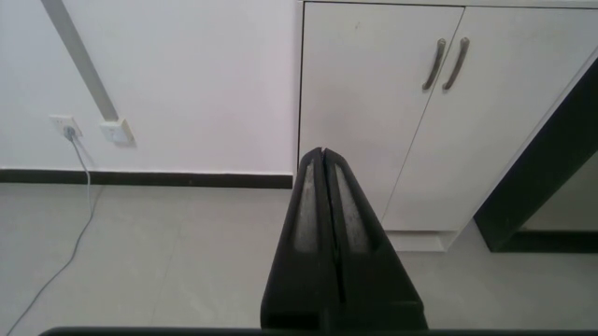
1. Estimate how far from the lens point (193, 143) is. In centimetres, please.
Roughly 118.0cm.
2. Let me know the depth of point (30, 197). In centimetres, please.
Around 128.3cm.
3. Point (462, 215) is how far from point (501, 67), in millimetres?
528mm
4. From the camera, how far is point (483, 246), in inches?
Its depth is about 47.8in.
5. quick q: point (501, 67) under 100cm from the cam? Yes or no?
yes
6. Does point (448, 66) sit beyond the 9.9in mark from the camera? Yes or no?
yes
